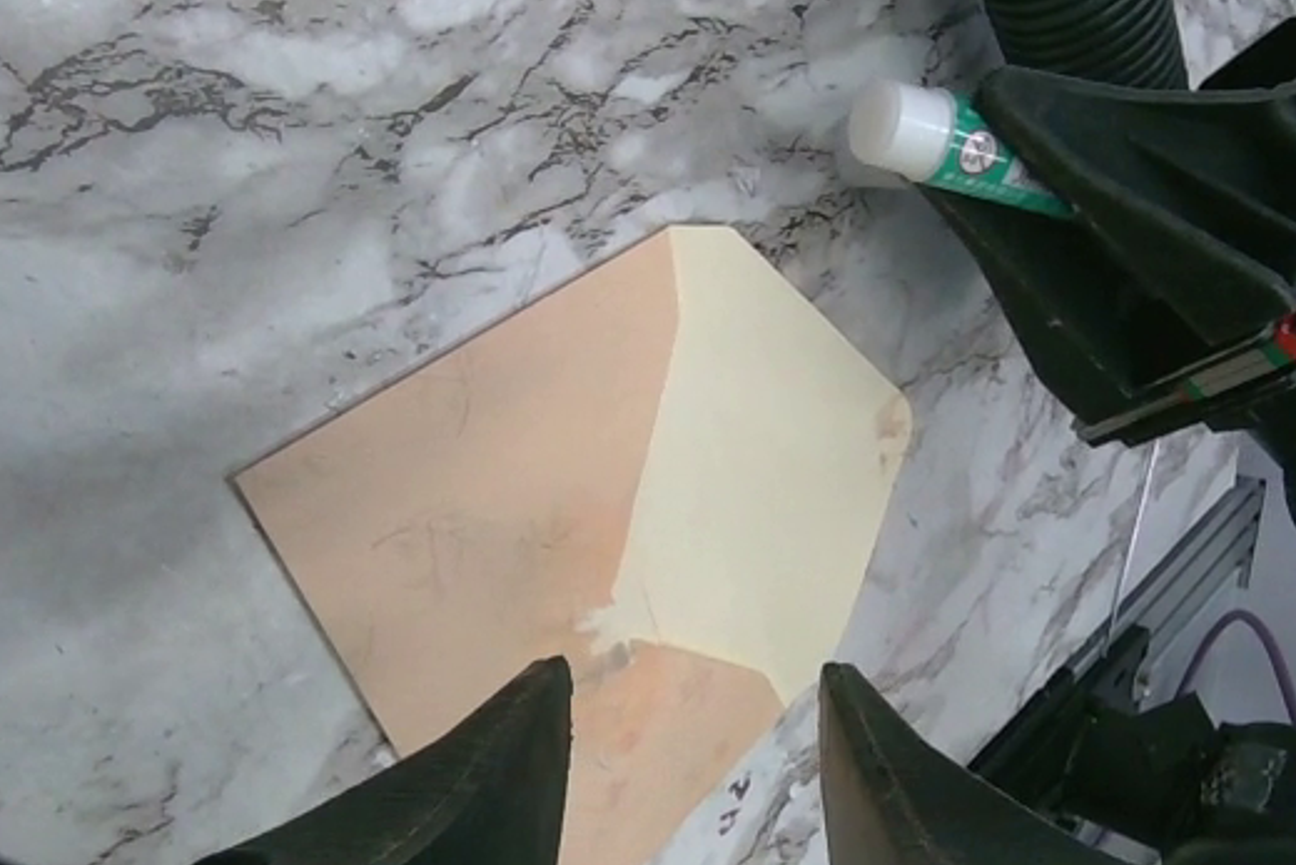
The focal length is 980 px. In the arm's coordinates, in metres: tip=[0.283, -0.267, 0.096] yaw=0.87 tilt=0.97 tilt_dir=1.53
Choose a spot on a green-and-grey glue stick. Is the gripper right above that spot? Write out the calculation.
Green-and-grey glue stick: at (925, 135)
Spot straight below the gripper: (404, 566)
Offset right in the picture ≈ 0.098 m
Offset up in the picture ≈ 0.084 m
Picture right, in the arm's axes = (cos(yaw), sin(yaw)) = (cos(0.87), sin(0.87)) = (0.645, 0.764)
Picture up, in the arm's axes = (-sin(yaw), cos(yaw)) = (-0.764, 0.645)
Move = offset right × picture right + offset up × picture up = 0.098 × (0.645, 0.764) + 0.084 × (-0.764, 0.645) = (-0.001, 0.129) m
Target = tip + move = (0.283, -0.267) + (-0.001, 0.129) = (0.282, -0.138) m
Distance to move = √((-0.001)² + 0.129²) = 0.129 m
Lined up (within 0.02 m)? 0.129 ≥ 0.02, so no
